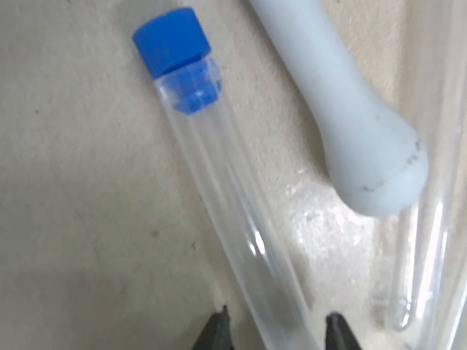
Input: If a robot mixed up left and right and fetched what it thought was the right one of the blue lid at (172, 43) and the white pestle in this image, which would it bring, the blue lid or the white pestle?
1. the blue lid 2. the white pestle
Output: 1
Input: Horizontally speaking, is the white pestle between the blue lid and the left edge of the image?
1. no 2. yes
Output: 1
